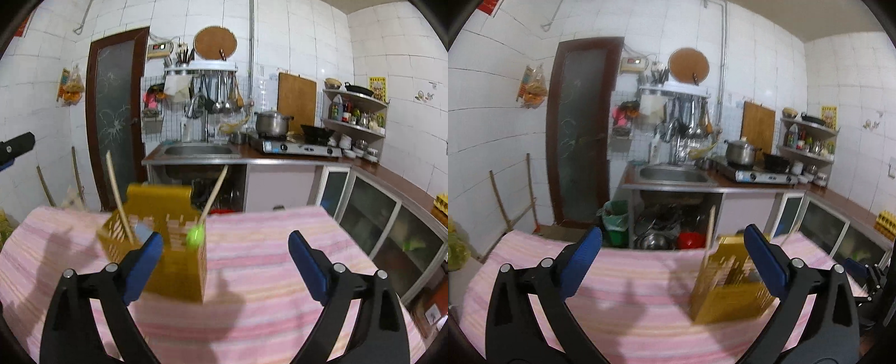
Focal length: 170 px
Point (775,126) vs the dark door at (579,134), which is nearer the lens? Answer in JSON. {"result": "dark door at (579,134)"}
What's the camera's distance to point (702,86) in cm? Answer in JSON. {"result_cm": 137}
I want to know how far point (646,187) is from the camera. In cm, please. Answer in JSON. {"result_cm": 94}
Point (642,155) and point (676,284): which of them is farther from the lens? Answer in JSON. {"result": "point (642,155)"}
Guess how far point (797,200) is from the lens. In cm, please. Answer in JSON. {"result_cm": 124}
the camera and point (789,126) more than 81 cm apart? Answer in JSON. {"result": true}
Quick check: how far is point (702,86) from point (676,284) in cm? Answer in JSON. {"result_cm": 149}
